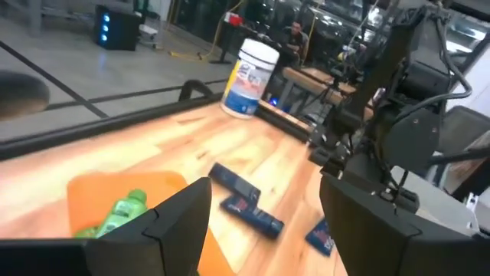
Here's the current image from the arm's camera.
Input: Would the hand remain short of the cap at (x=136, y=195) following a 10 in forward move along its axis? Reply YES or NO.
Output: NO.
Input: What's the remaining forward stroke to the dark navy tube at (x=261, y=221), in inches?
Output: 8.7 in.
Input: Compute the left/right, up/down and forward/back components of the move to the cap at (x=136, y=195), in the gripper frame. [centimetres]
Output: Left by 14.0 cm, down by 10.5 cm and forward by 15.5 cm.
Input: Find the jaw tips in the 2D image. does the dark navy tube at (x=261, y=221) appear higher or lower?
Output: Lower.
